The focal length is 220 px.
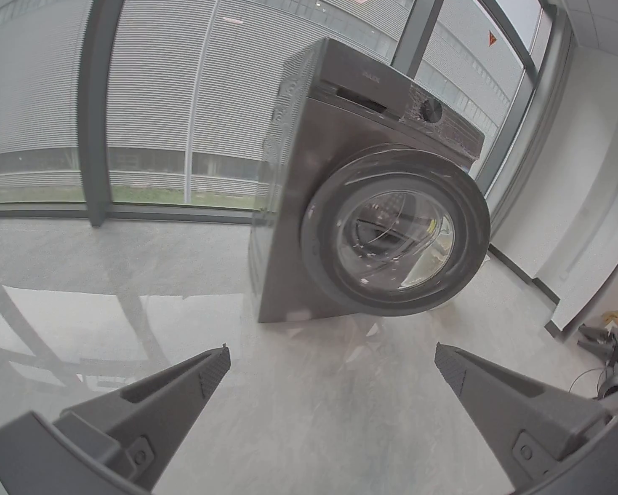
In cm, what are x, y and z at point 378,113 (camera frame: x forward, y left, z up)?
(40.0, -14.3, 28.4)

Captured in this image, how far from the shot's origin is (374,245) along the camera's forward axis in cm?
70.2

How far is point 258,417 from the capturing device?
1.680 ft

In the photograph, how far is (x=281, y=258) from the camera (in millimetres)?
586

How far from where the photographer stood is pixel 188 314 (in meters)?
0.71

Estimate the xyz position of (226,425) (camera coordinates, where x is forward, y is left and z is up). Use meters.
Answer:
(0.472, 0.228, -0.475)

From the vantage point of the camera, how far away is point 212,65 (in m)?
0.77

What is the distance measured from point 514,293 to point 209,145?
263.7 centimetres

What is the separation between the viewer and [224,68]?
2.593ft

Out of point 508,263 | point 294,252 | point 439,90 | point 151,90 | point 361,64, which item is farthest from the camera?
point 508,263

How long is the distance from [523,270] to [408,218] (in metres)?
2.38

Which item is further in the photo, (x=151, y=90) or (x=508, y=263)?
(x=508, y=263)

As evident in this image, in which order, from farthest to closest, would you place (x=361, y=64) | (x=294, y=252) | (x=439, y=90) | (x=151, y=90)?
1. (x=439, y=90)
2. (x=151, y=90)
3. (x=294, y=252)
4. (x=361, y=64)

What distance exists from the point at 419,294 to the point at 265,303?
0.47 m

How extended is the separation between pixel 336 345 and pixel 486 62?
6.971ft

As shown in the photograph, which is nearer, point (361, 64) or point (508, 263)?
point (361, 64)

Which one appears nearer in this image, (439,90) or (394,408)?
(394,408)

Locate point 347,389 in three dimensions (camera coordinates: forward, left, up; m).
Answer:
(0.639, -0.119, -0.471)

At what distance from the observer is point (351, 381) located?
667 millimetres

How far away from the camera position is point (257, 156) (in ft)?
3.67

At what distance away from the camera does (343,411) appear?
0.57 m

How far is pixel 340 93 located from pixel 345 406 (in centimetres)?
82.9

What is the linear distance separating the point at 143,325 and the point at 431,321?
1.24 meters
